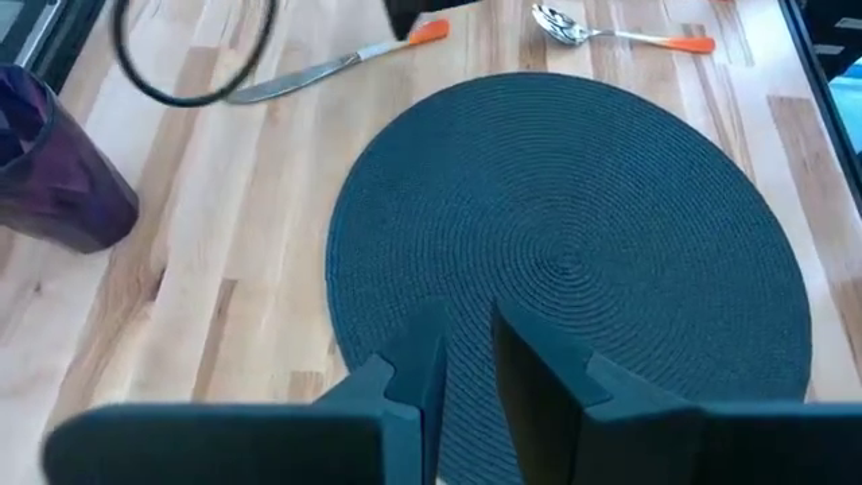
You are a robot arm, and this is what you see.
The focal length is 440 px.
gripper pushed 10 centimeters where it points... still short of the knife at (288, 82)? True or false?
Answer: True
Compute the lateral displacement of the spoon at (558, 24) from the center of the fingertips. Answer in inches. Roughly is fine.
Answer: I need to move sideways to line up with the spoon at (558, 24), and the move is 5 inches right.
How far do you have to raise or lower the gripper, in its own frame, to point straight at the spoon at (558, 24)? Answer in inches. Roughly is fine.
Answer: The gripper's vertical error to the spoon at (558, 24), expressed in its own frame, is 5 inches up.
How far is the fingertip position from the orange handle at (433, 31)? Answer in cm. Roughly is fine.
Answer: The gap between the jaw tips and the orange handle at (433, 31) is about 41 centimeters.
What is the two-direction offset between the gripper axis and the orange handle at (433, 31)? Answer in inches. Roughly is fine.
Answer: The sideways and vertical offset from the gripper's axis to the orange handle at (433, 31) is 1 inch left and 4 inches up.
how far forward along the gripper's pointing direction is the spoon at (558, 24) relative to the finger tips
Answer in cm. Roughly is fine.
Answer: For the fingertips to be even with the spoon at (558, 24), the arm must advance 41 centimeters.
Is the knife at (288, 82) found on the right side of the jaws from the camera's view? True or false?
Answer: False
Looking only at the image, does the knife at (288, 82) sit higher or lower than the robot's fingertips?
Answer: The knife at (288, 82) is higher in the image.
